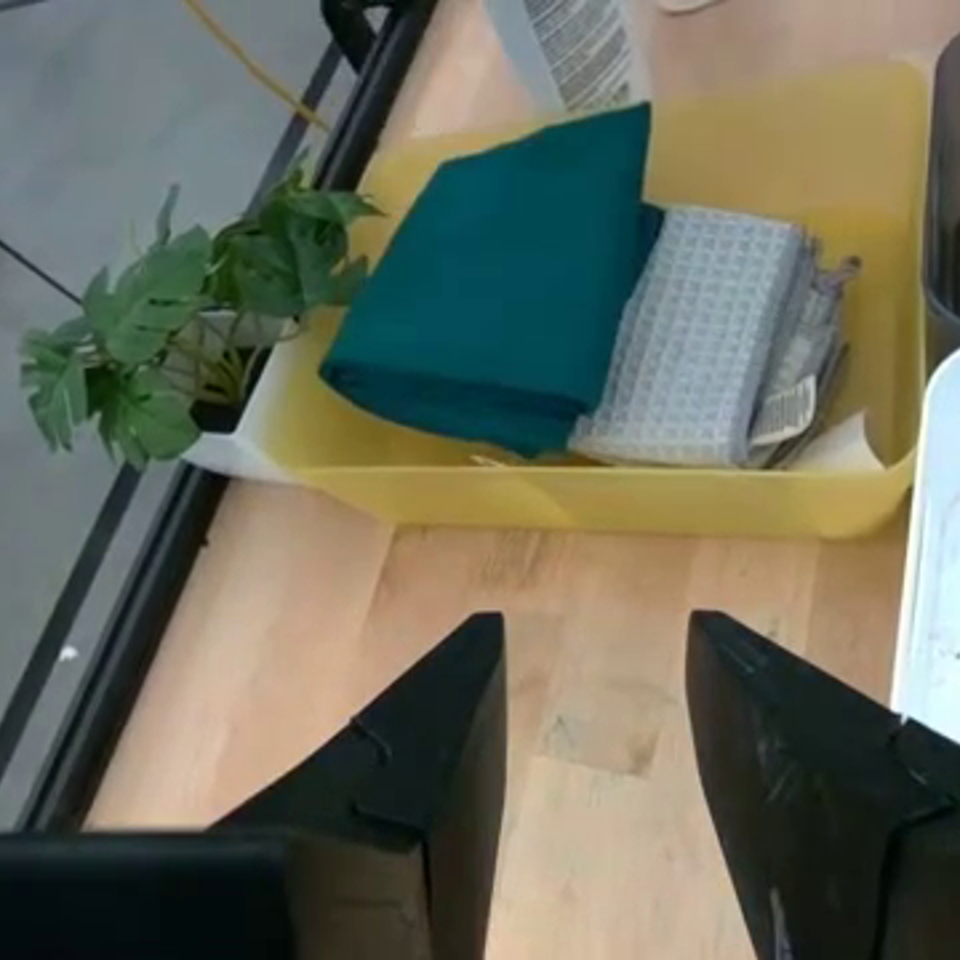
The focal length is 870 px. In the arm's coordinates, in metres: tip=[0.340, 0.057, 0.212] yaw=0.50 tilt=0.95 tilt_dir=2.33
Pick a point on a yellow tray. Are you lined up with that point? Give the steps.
Yellow tray: pixel (566, 486)
Going straight down, the gripper lands at: (766, 873)
Error right in the image ~ -0.048 m
Error up in the image ~ 0.130 m
Image right, in the arm's axes = (cos(yaw), sin(yaw)) = (cos(0.50), sin(0.50)) = (0.878, 0.479)
Image up, in the arm's axes = (-sin(yaw), cos(yaw)) = (-0.479, 0.878)
Move = error right * image right + error up * image up = -0.048 * (0.878, 0.479) + 0.130 * (-0.479, 0.878) = (-0.104, 0.091) m
New position = tip + move = (0.340, 0.057) + (-0.104, 0.091) = (0.236, 0.148) m
Length of the move = sqrt((-0.104)**2 + 0.091**2) = 0.138 m
Lined up (within 0.02 m)? 0.138 >= 0.02, so no
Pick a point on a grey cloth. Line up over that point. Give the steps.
Grey cloth: pixel (705, 310)
Going straight down, the gripper lands at: (766, 873)
Error right in the image ~ 0.013 m (measured in the arm's xy plane; from this camera angle, the point appears left of the landing spot)
Error up in the image ~ 0.190 m
Image right, in the arm's axes = (cos(yaw), sin(yaw)) = (cos(0.50), sin(0.50)) = (0.878, 0.479)
Image up, in the arm's axes = (-sin(yaw), cos(yaw)) = (-0.479, 0.878)
Move = error right * image right + error up * image up = 0.013 * (0.878, 0.479) + 0.190 * (-0.479, 0.878) = (-0.080, 0.173) m
New position = tip + move = (0.340, 0.057) + (-0.080, 0.173) = (0.260, 0.230) m
Length of the move = sqrt((-0.080)**2 + 0.173**2) = 0.191 m
Lined up already (within 0.02 m)? 0.191 >= 0.02, so no
